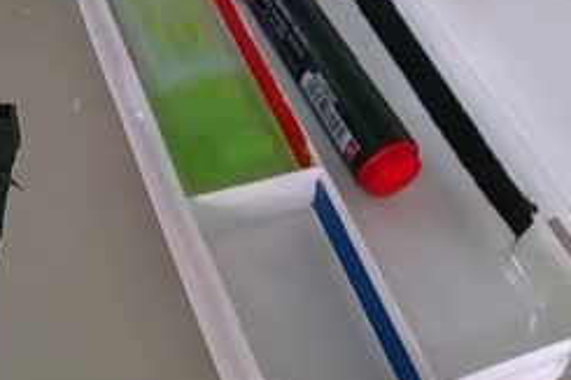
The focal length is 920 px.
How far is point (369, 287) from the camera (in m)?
0.213
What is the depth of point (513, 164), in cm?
24.5
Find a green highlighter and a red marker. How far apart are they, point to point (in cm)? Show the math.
Green highlighter: pixel (217, 124), depth ≈ 23.9 cm
Red marker: pixel (357, 120), depth ≈ 24.0 cm
Gap in the image plane ≈ 3.7 cm
Depth gap = 24.0 - 23.9 = 0.1 cm
Distance = √(gap in the image plane² + depth gap²) = √(3.7² + 0.1²) = 3.7 cm
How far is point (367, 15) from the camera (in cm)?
29.1
